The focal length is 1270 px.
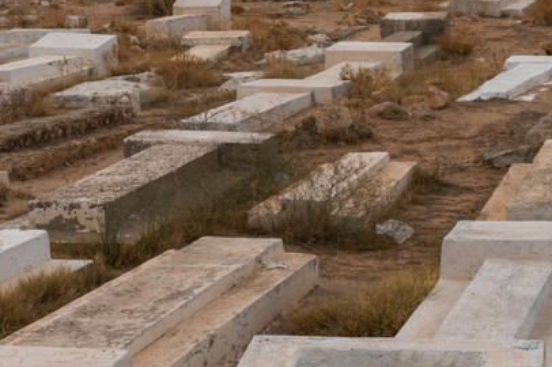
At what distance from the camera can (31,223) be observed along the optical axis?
8726 mm

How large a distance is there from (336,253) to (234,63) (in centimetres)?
968

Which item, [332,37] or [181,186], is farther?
[332,37]

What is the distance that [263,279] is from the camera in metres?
7.44

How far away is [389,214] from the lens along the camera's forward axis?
952 centimetres

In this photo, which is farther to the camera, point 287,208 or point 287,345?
point 287,208

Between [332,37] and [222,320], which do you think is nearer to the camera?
[222,320]

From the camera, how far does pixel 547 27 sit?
2095 centimetres

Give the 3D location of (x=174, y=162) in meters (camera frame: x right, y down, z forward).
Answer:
(-0.76, -0.16, 9.70)

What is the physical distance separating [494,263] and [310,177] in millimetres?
2981

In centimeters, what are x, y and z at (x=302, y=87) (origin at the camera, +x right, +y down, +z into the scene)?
(30, -105, 1411)

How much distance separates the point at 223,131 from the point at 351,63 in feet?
17.4

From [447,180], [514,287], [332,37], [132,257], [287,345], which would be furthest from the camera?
[332,37]

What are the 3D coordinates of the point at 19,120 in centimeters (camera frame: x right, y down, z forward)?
(-271, -66, 1386)

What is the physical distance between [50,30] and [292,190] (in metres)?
11.2

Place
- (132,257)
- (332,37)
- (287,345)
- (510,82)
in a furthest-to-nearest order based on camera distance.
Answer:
(332,37), (510,82), (132,257), (287,345)

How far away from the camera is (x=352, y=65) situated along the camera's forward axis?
16.0 meters

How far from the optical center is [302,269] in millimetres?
7705

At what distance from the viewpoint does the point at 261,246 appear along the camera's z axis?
306 inches

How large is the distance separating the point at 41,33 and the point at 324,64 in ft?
14.9

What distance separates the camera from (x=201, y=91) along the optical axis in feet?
51.9

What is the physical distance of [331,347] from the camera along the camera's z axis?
15.4ft

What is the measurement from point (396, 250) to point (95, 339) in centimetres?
321
